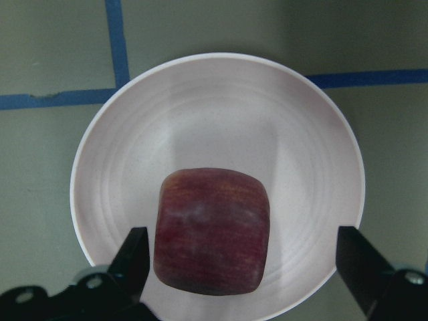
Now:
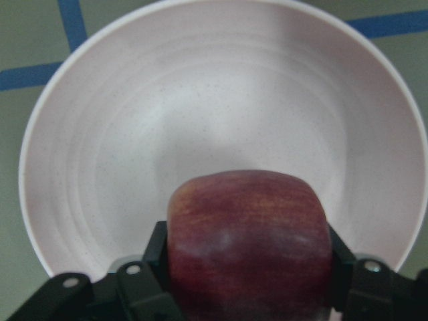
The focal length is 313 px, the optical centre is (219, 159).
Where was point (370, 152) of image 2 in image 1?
[327, 168]
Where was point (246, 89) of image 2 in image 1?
[239, 117]
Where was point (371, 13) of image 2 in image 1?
[328, 71]
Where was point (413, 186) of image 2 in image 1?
[356, 194]
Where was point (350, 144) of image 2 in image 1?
[313, 162]
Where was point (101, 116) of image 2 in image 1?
[133, 129]
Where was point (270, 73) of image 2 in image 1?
[257, 107]
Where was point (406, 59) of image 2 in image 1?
[352, 103]
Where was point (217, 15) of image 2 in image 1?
[223, 67]
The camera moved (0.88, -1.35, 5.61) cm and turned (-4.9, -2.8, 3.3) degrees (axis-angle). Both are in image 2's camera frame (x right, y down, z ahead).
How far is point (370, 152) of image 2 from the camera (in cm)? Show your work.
In image 1: (327, 168)
Lens distortion: small
Corrected for the turn = (327, 168) rotated by (4.9, 2.8, -3.3) degrees = (344, 134)
Shift in x = 344 − 370 = -26 px
Pixels from centre = 344 − 219 = 125 px
Depth = (focal length × move right − pixels from centre × move ahead) ÷ shift = (313 × 0.88 − 125 × 5.61) ÷ (-26) = (275.44 − 701.25) ÷ (-26) = -425.81 ÷ (-26) = 16.4 cm
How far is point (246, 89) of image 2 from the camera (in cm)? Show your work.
In image 1: (239, 117)
Lens distortion: small
Corrected for the turn = (239, 117) rotated by (4.9, 2.8, -3.3) degrees = (252, 88)
Shift in x = 252 − 246 = 6 px, too small to triangulate
Depth ≈ 15.3 cm
